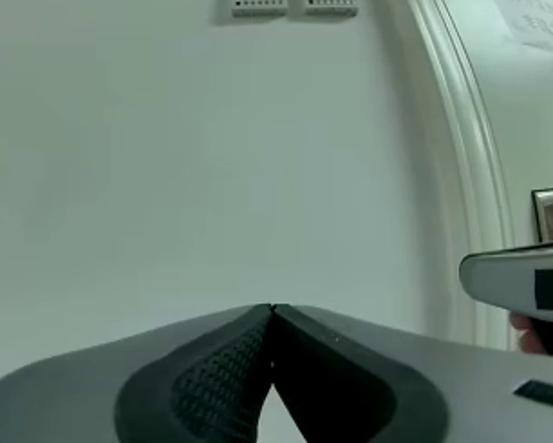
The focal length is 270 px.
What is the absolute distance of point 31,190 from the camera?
0.313m

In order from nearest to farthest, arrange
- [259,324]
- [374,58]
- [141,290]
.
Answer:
[259,324]
[141,290]
[374,58]

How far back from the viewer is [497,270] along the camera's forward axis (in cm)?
14.2

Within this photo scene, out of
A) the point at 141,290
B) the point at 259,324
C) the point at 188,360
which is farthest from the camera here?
the point at 141,290

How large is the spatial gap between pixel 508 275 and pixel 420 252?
7.30 inches

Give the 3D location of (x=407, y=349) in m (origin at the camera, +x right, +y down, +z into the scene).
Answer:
(0.038, 0.038, 0.074)

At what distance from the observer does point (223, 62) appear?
33.7 centimetres

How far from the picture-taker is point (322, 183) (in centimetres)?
32.5

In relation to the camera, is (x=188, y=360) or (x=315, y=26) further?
(x=315, y=26)

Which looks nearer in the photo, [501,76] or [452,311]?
[452,311]

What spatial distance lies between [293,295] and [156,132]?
0.266m

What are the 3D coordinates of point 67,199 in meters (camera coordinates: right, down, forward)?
(-0.281, -0.020, 0.314)

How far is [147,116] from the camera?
327 mm

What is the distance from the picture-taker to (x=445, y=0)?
368 mm

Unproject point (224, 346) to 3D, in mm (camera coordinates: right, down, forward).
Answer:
(-16, 39, 82)

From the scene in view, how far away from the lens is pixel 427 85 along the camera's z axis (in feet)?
1.081

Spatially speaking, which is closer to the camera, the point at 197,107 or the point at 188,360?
the point at 188,360

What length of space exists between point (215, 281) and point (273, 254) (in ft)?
0.240

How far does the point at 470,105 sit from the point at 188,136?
0.412 metres

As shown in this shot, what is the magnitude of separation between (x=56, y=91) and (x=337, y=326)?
495 millimetres

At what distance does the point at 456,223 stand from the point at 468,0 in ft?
1.546

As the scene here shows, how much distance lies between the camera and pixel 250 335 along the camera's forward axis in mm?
96

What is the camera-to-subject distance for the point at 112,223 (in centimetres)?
31.3
